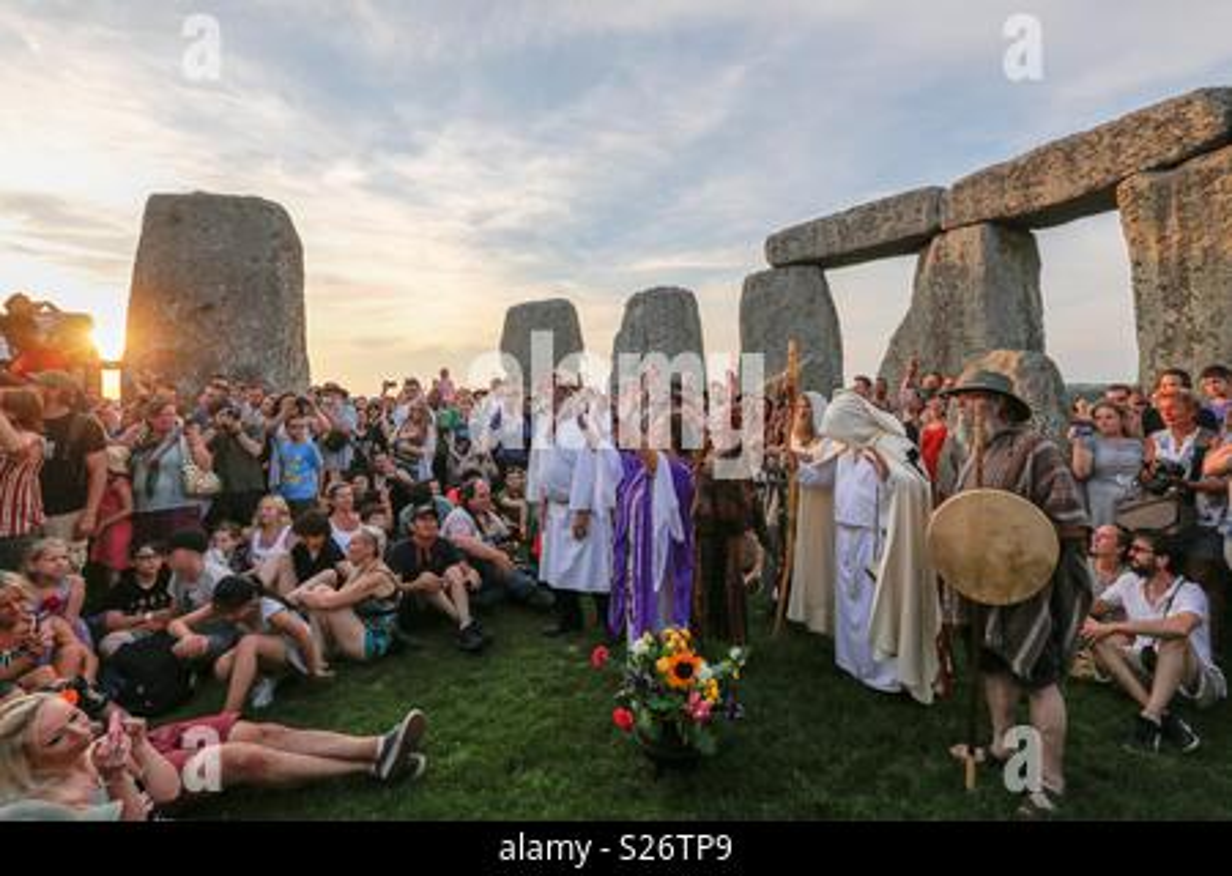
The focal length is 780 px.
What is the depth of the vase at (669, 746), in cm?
368.6
